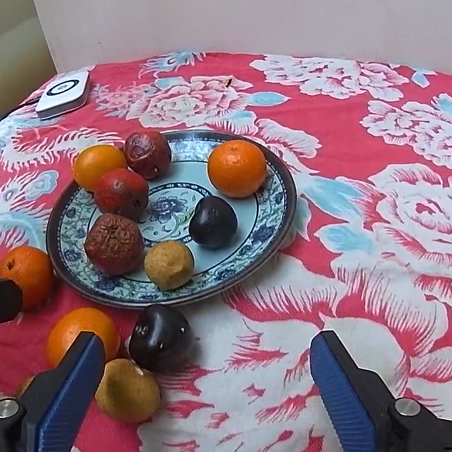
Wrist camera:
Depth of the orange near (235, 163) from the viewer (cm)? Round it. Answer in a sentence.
The camera is separated from the orange near (235, 163) by 19 centimetres.
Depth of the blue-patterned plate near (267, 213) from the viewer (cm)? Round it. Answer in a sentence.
The camera is separated from the blue-patterned plate near (267, 213) by 20 centimetres.
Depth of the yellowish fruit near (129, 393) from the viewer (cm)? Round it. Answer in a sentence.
The camera is separated from the yellowish fruit near (129, 393) by 12 centimetres.
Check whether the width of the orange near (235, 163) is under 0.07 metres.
yes
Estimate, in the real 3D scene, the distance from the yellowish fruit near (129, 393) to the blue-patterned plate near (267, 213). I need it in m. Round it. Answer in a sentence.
The Euclidean distance from the yellowish fruit near (129, 393) to the blue-patterned plate near (267, 213) measures 0.12 metres.
